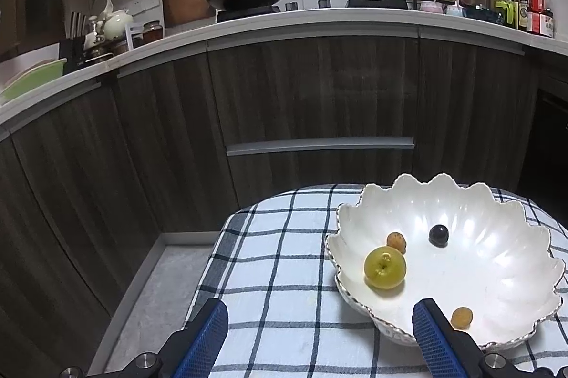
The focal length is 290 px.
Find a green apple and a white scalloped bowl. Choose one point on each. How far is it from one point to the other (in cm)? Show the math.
Green apple: pixel (384, 267), depth ≈ 30.9 cm
White scalloped bowl: pixel (504, 283), depth ≈ 31.4 cm
Difference in the image plane ≈ 16.7 cm
Depth difference = 31.4 - 30.9 = 0.5 cm
Distance = sqrt(difference in the image plane^2 + depth difference^2) = sqrt(16.7^2 + 0.5^2) = 16.7 cm
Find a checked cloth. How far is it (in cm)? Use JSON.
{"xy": [276, 283], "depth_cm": 35.6}
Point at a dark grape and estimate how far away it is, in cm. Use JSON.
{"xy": [438, 235], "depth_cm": 37.4}
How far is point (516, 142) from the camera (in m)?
0.803
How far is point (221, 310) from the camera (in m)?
0.105
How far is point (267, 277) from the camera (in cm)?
36.3
